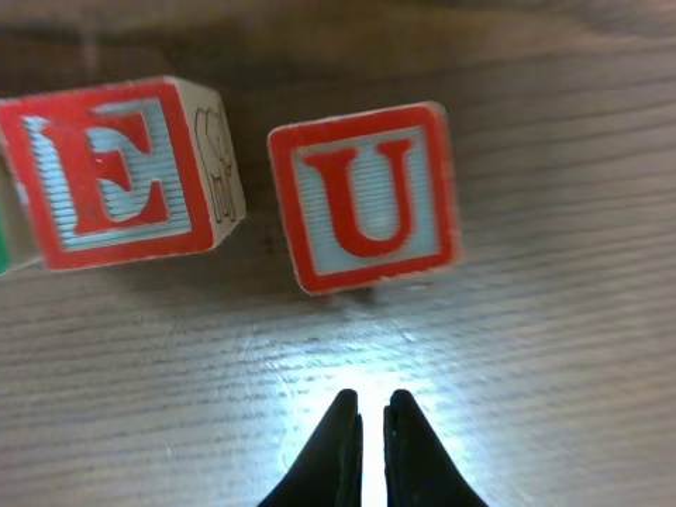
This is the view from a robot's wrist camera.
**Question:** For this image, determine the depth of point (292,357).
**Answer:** 12.0 centimetres

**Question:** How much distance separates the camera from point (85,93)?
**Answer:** 7.4 centimetres

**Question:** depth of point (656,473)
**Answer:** 13.2 centimetres

